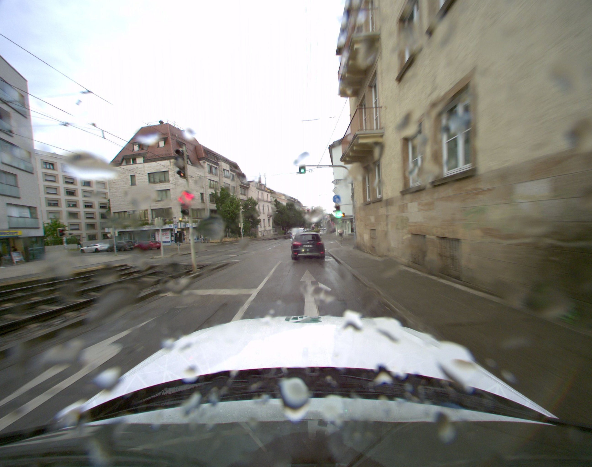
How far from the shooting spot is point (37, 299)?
6814mm

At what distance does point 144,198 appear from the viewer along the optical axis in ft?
129

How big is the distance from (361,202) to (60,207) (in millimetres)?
70602

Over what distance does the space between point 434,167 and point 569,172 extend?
3057 millimetres

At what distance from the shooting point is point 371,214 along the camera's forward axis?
36.9 feet

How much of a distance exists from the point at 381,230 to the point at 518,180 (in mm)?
6545

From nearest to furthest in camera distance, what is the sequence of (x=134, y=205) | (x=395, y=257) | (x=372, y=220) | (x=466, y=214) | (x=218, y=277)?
(x=466, y=214), (x=218, y=277), (x=395, y=257), (x=372, y=220), (x=134, y=205)

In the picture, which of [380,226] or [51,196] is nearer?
[380,226]

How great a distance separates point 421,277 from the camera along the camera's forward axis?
19.1 ft

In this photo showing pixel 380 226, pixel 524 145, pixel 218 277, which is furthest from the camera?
pixel 380 226

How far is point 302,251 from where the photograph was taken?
11.0 metres

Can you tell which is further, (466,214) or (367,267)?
(367,267)

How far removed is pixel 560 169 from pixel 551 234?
0.88 metres

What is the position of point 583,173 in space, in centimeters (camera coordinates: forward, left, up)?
(273, -349, 71)

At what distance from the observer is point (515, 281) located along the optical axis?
3.71 metres

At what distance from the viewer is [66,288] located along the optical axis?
8.08 metres

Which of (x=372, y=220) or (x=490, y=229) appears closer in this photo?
(x=490, y=229)

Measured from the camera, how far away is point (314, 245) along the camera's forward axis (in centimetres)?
1102

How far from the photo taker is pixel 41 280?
30.2 feet

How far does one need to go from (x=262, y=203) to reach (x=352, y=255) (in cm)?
5804

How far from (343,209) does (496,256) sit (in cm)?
2810

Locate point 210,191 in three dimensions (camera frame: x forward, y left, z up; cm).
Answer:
(4676, 1903, 852)

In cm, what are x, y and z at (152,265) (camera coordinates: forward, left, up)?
(1316, 878, -193)
